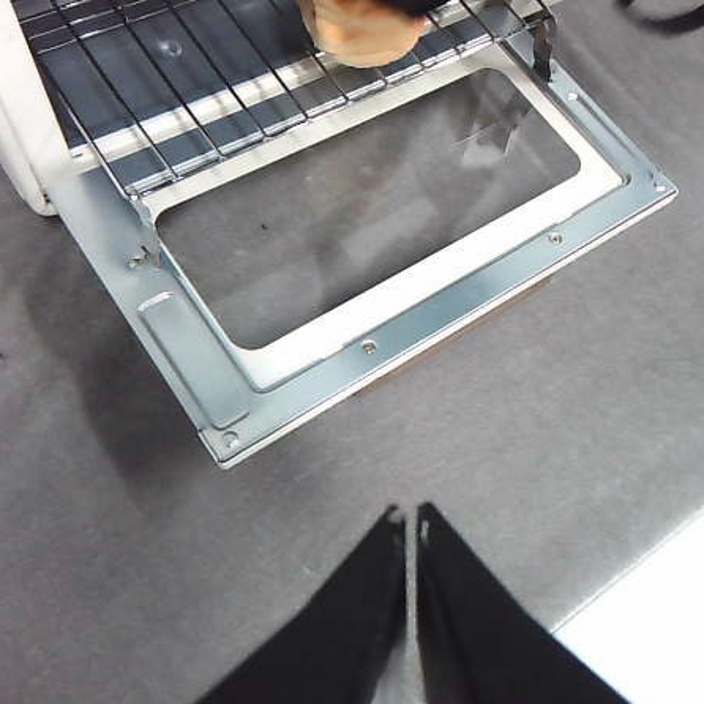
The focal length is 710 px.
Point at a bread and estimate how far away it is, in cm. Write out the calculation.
Pixel: (354, 26)
Opposite edges: (297, 0), (407, 51)
Span in pixels = sqrt((407 - 297)^2 + (51 - 0)^2) = 121 px
True span ≈ 5.9 cm
Depth = focal length * true span / span in pixels = 710 * 5.9 / 121 = 34.6 cm
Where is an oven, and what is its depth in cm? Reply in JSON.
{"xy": [90, 139], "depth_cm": 33.3}
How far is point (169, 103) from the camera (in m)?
0.382
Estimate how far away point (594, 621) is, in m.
0.340
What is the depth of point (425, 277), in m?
0.357
